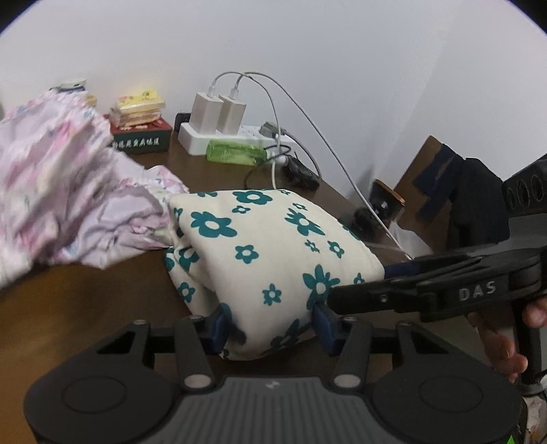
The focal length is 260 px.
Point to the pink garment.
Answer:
[68,204]

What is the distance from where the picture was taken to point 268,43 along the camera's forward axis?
1.238 ft

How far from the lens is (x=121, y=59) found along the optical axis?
25.5cm

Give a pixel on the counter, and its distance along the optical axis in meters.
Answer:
[85, 307], 0.137 meters

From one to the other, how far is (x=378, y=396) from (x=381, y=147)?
3.224 feet

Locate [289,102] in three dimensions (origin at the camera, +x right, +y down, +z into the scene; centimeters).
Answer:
(3.1, -32.6, 51.2)

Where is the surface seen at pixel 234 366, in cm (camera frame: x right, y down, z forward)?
(-2.7, 7.9, 15.1)

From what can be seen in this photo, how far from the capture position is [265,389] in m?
0.055

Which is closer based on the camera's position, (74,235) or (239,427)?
(239,427)

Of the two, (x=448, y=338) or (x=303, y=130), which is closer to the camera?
(x=448, y=338)

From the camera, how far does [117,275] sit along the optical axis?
16.7 centimetres

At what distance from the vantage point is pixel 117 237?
173 millimetres

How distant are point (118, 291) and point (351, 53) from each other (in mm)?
680

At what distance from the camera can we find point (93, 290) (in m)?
0.148

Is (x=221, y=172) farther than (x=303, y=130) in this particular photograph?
No

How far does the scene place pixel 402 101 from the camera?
0.728m

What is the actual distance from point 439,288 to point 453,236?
1.931ft

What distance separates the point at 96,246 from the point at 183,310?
0.089 meters

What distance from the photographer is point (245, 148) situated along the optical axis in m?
0.357
